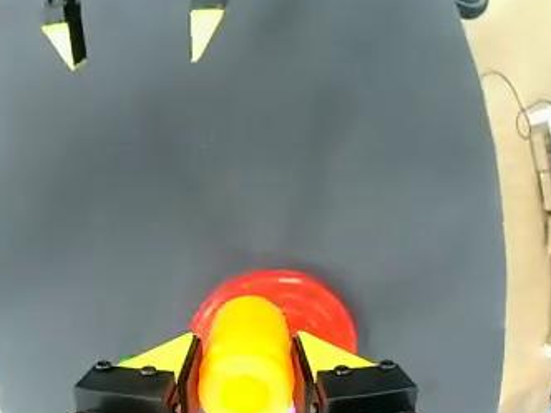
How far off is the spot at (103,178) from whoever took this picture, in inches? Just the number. 12.8
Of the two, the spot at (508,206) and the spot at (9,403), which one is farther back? spot at (508,206)
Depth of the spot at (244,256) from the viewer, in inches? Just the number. 13.3
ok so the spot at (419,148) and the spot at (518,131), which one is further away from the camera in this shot spot at (518,131)
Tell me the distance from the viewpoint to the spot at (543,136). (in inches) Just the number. 49.1
